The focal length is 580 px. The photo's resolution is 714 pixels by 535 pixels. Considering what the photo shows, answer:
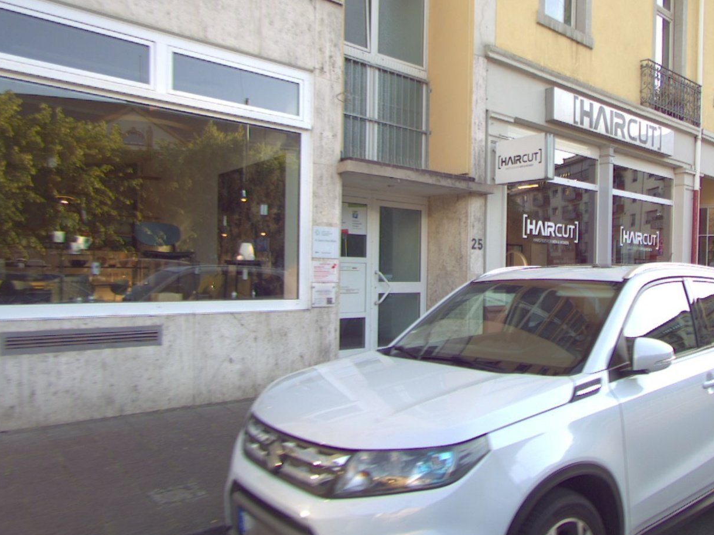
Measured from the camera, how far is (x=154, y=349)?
18.7 feet

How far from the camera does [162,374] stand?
5.77 metres

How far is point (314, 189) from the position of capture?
6.67 meters

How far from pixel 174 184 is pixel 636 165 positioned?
8765 mm

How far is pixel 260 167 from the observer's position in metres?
7.94

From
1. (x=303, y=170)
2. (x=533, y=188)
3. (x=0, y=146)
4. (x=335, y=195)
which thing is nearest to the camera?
(x=303, y=170)

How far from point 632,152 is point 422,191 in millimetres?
5058

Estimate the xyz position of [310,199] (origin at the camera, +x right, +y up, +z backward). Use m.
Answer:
(-0.51, 0.73, -6.71)

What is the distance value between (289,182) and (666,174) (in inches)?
364

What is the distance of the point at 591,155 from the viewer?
1031 cm

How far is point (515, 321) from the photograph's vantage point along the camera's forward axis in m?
4.29

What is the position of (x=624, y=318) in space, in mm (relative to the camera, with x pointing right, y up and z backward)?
(1316, -238, -2738)

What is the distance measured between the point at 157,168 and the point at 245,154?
394 centimetres

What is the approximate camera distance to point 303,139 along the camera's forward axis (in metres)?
6.49

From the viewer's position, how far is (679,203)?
39.4 ft

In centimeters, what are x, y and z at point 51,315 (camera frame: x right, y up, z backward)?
(-257, -40, -523)

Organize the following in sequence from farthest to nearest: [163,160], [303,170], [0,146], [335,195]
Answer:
[0,146]
[163,160]
[335,195]
[303,170]

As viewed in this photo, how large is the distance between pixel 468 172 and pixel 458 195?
1.15 ft

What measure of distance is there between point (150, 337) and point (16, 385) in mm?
1092

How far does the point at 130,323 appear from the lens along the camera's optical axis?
558 centimetres

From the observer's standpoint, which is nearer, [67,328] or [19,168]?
[67,328]

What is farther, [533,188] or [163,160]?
[533,188]
